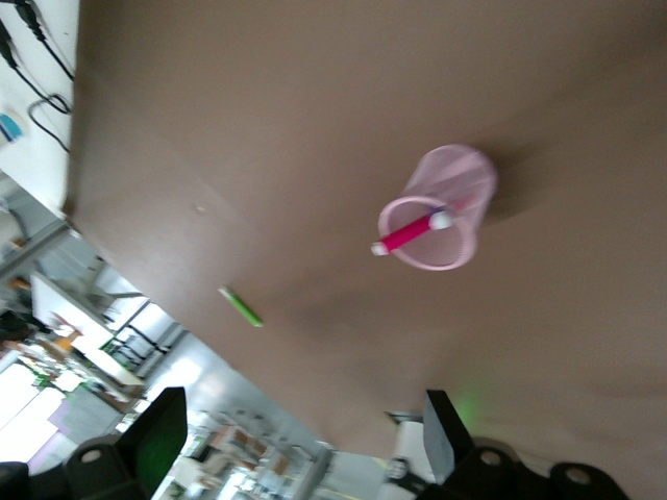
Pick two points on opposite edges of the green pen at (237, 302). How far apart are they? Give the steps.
Physical size: about 13.4 cm
Edge pixels: (222, 287), (261, 326)
Size in the image = sqrt((261 - 222)^2 + (326 - 287)^2) = 55 px
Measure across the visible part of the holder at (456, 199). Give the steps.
Physical size: about 13.2 cm
Edge pixels: (405, 262), (486, 156)
Size in the image = sqrt((486 - 405)^2 + (262 - 156)^2) = 133 px
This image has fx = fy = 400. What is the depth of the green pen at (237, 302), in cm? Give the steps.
Depth = focal length * physical size / size in the image = 400 * 13.4 / 55 = 97.5 cm
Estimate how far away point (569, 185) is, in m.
0.382
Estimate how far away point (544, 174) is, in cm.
38.6
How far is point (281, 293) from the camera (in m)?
0.821
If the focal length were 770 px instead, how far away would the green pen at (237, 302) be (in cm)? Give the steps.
Depth = focal length * physical size / size in the image = 770 * 13.4 / 55 = 187.6 cm
